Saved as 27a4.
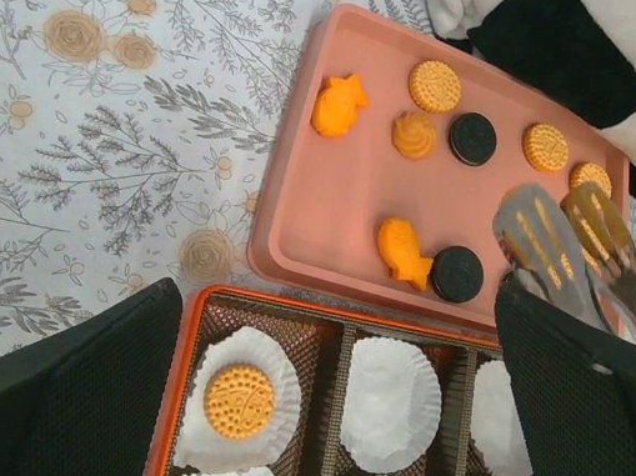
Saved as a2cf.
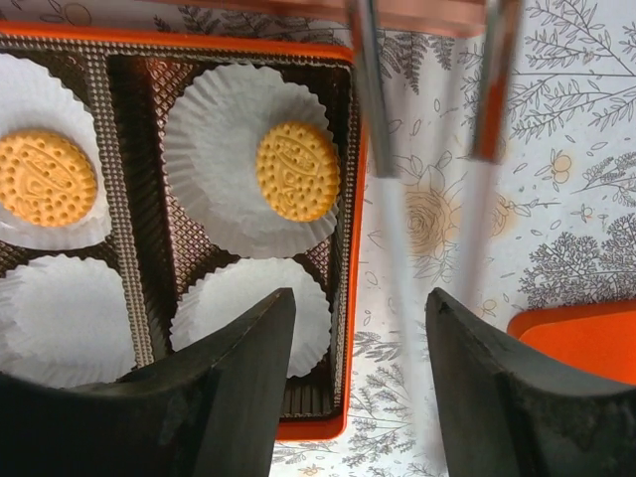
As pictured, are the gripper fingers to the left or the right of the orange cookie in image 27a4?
Left.

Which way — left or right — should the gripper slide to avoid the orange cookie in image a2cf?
Right.

